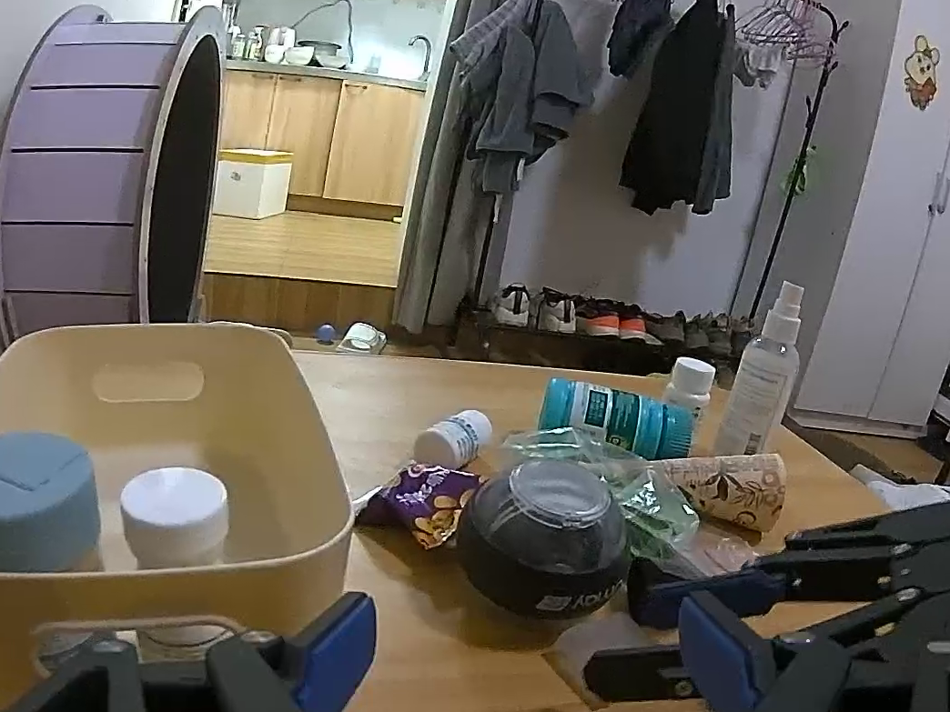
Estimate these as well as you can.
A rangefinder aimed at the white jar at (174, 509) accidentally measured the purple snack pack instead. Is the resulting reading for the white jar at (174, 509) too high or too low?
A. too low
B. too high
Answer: B
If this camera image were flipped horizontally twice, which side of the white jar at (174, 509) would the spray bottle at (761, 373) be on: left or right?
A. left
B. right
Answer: B
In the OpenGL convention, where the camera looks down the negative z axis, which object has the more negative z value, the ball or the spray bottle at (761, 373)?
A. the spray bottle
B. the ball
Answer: A
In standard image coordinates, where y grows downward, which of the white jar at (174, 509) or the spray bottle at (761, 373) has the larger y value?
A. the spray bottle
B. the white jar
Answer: B
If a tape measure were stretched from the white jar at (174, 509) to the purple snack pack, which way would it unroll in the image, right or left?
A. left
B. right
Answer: B
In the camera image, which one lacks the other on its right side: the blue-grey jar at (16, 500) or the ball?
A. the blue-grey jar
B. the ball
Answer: B
